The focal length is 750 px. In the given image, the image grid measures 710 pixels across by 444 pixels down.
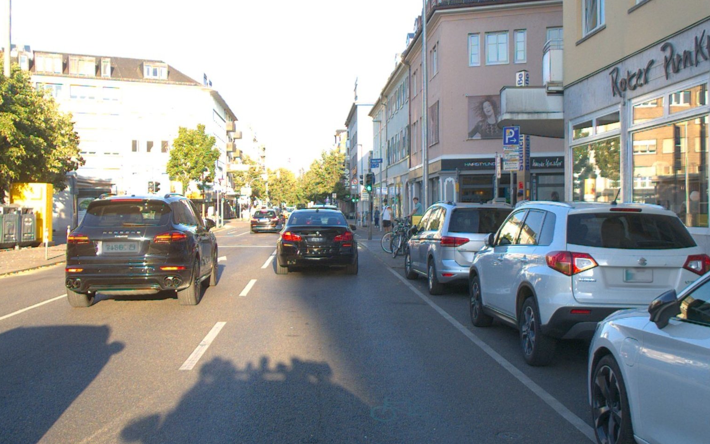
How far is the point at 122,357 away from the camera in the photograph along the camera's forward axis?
7613 millimetres

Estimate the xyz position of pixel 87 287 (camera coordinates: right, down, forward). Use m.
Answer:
(-3.84, 0.89, 10.72)

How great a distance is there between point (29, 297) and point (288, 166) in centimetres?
6263

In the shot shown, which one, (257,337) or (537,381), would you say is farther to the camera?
(257,337)

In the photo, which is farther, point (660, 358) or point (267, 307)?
point (267, 307)

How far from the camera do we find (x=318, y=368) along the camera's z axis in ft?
23.6

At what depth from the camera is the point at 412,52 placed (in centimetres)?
4772

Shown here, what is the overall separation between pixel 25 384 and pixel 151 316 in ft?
13.4

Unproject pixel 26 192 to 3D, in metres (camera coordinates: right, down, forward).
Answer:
(-13.18, -1.13, 29.80)

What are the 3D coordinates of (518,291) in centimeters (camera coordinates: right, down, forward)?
(177, 72, 817)

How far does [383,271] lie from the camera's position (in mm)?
17978

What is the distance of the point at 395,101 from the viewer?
194ft

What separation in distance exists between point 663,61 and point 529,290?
327 inches

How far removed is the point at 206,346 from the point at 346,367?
1.86 metres

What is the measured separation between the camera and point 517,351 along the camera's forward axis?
327 inches

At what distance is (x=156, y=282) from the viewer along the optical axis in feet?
35.4

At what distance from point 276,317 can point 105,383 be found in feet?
13.5

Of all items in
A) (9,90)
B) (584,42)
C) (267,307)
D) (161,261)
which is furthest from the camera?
(9,90)

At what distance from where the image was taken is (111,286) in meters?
10.6

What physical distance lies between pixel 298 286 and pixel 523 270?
7.21 meters

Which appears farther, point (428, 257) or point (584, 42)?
point (584, 42)

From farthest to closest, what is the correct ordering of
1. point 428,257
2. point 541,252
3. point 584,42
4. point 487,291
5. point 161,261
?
1. point 584,42
2. point 428,257
3. point 161,261
4. point 487,291
5. point 541,252

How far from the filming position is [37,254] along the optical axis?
2584 centimetres
